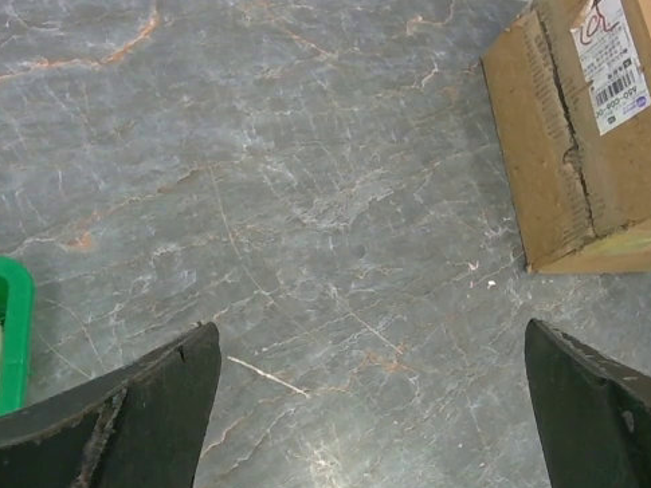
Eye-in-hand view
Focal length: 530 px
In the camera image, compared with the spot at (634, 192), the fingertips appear lower.
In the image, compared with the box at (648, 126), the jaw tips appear lower.
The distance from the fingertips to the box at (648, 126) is 0.356 metres.
